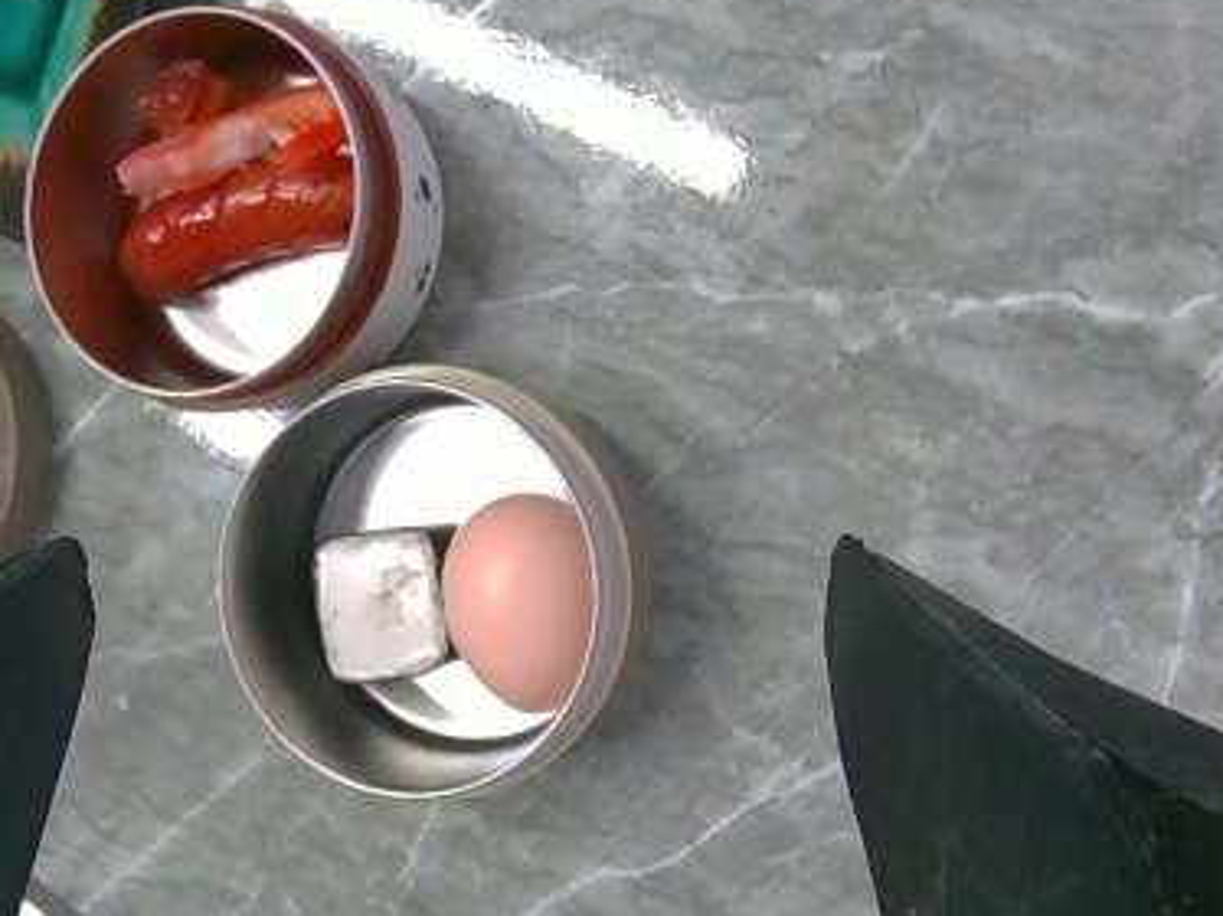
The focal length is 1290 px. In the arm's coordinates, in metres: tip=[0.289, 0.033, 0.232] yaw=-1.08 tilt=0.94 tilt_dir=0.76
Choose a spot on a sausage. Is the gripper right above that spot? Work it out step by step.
Sausage: at (269, 211)
Where the gripper would land: (762, 498)
Gap right in the picture ≈ -0.136 m
Gap up in the picture ≈ 0.082 m
Picture right, in the arm's axes = (cos(yaw), sin(yaw)) = (cos(-1.08), sin(-1.08)) = (0.471, -0.882)
Picture up, in the arm's axes = (-sin(yaw), cos(yaw)) = (0.882, 0.471)
Move = gap right * picture right + gap up * picture up = -0.136 * (0.471, -0.882) + 0.082 * (0.882, 0.471) = (0.008, 0.159) m
Goal = tip + move = (0.289, 0.033) + (0.008, 0.159) = (0.297, 0.192) m
Distance to move = sqrt(0.008^2 + 0.159^2) = 0.159 m
Lined up (within 0.02 m)? 0.159 >= 0.02, so no
